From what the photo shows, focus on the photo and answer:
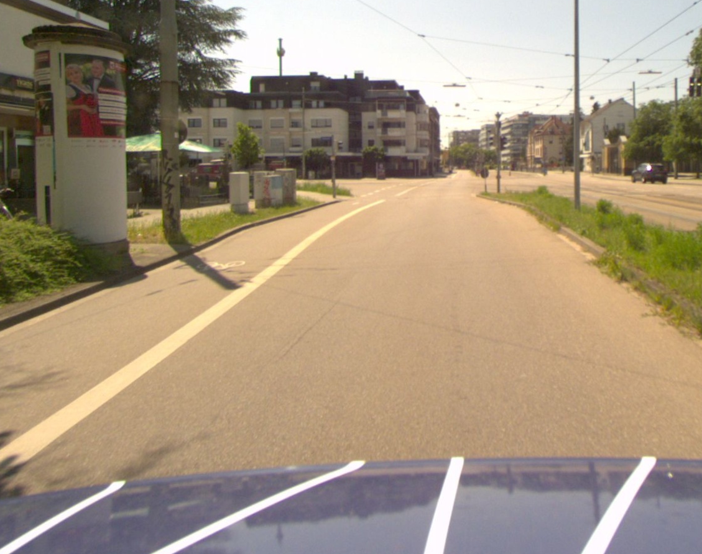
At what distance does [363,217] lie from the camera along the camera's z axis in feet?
66.5

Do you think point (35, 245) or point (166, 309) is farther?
point (35, 245)

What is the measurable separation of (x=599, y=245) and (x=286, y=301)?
18.7 feet

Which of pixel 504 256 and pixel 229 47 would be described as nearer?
pixel 504 256

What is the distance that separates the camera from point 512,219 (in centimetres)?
1684

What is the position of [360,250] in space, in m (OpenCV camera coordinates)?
(0.29, -0.59, 12.31)

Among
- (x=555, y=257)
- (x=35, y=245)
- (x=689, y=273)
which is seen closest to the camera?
(x=689, y=273)

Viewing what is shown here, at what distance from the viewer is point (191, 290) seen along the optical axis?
9.27 m

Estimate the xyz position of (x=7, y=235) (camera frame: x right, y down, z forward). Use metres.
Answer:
(-4.68, -0.68, 9.07)

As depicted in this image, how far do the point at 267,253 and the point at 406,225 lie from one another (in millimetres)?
5439

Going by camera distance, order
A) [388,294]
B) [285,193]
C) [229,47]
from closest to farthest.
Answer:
[388,294] < [285,193] < [229,47]

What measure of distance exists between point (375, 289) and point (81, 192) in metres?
5.84

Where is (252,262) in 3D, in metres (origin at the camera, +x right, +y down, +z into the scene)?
(-1.76, -0.34, 11.57)

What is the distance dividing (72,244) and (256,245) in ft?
13.4

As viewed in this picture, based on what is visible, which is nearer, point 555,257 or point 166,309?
point 166,309

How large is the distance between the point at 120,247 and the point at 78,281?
2.51 m

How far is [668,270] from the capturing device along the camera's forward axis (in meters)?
6.55

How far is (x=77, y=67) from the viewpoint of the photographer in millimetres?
10384

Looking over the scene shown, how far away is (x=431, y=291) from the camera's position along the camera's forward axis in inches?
309

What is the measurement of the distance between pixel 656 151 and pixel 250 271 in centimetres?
6287

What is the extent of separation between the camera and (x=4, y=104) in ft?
57.8

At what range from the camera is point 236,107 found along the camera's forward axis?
8000cm

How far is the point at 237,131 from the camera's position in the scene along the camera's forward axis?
3182 inches
